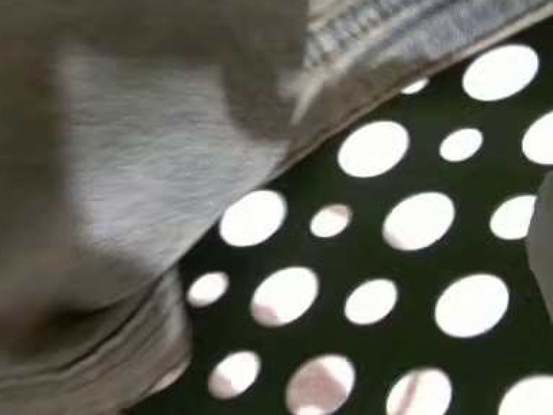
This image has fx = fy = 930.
### For this image, determine the depth of pixel column 509, row 329.
A. 27 cm B. 19 cm C. 10 cm D. 14 cm
B.

### For this image, determine the depth of pixel column 312, row 174.
A. 23 cm B. 38 cm C. 60 cm D. 15 cm
A.

### For this image, determine the depth of pixel column 298, row 241.
A. 23 cm B. 11 cm C. 48 cm D. 104 cm
A.

### For this image, determine the depth of pixel column 181, row 318.
A. 22 cm B. 44 cm
A.

### For this image, determine the depth of pixel column 213, row 270.
A. 33 cm B. 23 cm
B.

### How far does pixel column 312, row 174 sit from pixel column 509, row 329?
A. 1 cm B. 2 cm C. 6 cm D. 3 cm
C.

